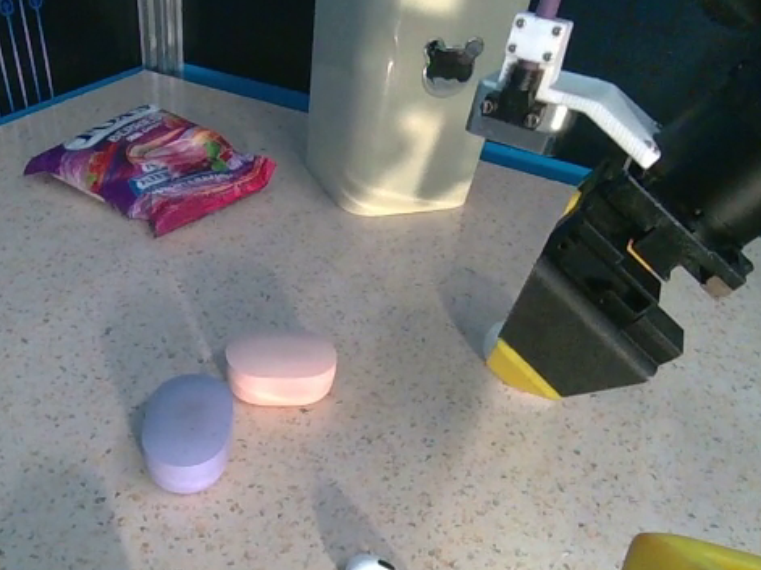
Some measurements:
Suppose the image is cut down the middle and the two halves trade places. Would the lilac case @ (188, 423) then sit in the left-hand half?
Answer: no
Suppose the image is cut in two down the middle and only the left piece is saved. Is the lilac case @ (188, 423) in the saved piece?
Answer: yes
